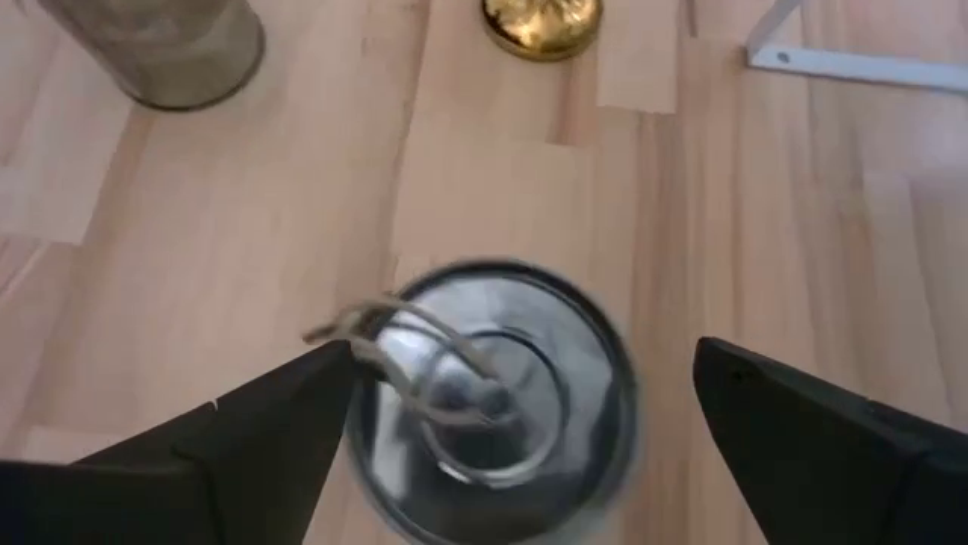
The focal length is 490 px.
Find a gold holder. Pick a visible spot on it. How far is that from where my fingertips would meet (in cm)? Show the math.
Where the fingertips would meet: pixel (527, 360), depth: about 10.9 cm
Gold holder: pixel (542, 29), depth: about 25.4 cm
Ahead = object depth - fingertip depth = 25.4 - 10.9 = 14.5 cm
Right of the fingertips: about 2.2 cm
Down from the fingertips: about -14.7 cm
Straight-line distance = sqrt(ahead^2 + right^2 + down^2) = sqrt(14.5^2 + 2.2^2 + (-14.7)^2) = 20.8 cm
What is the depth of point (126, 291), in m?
0.218
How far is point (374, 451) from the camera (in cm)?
12.2
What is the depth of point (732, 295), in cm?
22.8
